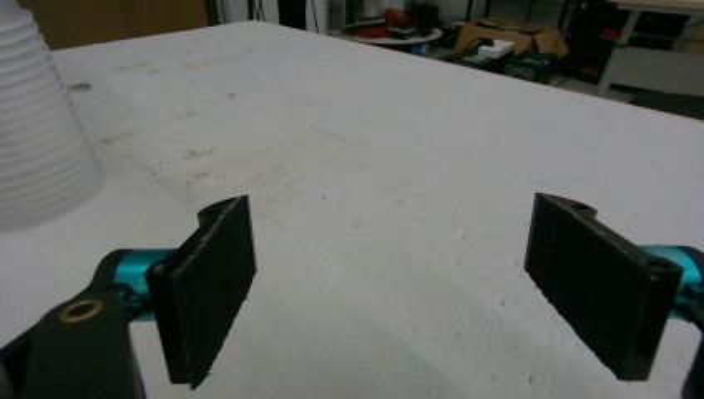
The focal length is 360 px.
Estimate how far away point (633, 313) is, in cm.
6.8
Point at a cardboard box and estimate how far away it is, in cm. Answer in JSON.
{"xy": [538, 37], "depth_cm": 209.1}
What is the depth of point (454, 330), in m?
0.145
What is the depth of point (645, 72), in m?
1.389
